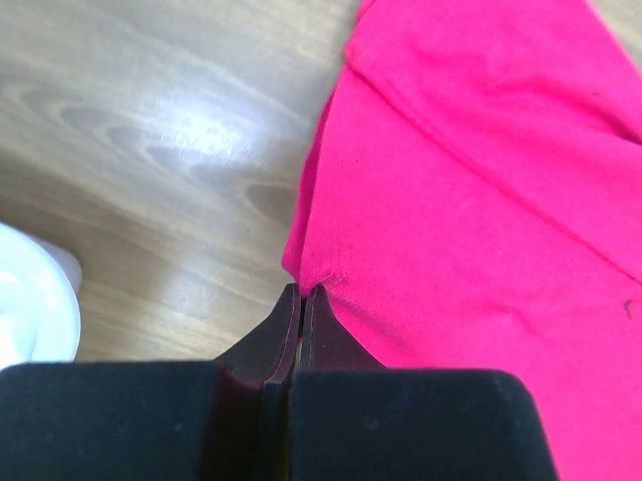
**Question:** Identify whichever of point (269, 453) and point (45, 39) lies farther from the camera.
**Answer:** I'd go with point (45, 39).

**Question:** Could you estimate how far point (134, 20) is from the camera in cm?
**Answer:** Its depth is about 22.0 centimetres.

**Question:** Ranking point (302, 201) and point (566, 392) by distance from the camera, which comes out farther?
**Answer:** Point (566, 392) is more distant.

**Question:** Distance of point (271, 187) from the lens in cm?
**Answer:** Depth: 24.8 centimetres.

